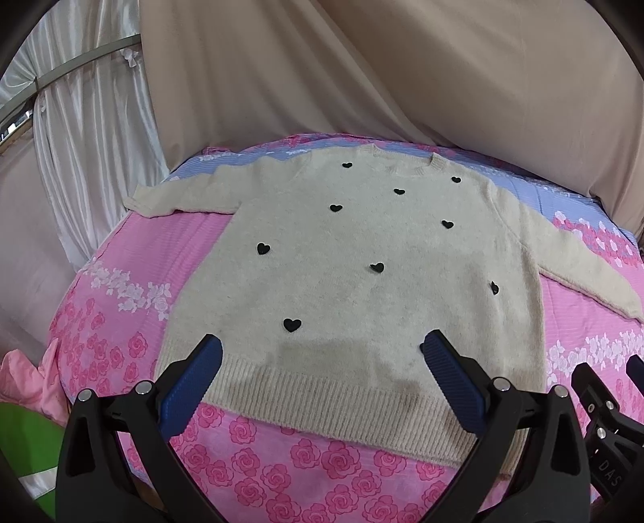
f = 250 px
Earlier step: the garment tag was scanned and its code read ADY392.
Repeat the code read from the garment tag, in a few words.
The code was ADY392

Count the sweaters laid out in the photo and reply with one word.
One

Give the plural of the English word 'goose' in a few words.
The plural is geese

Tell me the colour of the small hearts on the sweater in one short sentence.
The small hearts are black.

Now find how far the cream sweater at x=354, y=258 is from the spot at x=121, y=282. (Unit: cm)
My estimate is 42.0 centimeters.

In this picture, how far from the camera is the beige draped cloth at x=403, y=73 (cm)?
Its depth is about 39.2 centimeters.

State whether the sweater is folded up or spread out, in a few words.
Spread out flat

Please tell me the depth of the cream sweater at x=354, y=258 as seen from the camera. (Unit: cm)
It's roughly 32.7 centimeters from the lens.

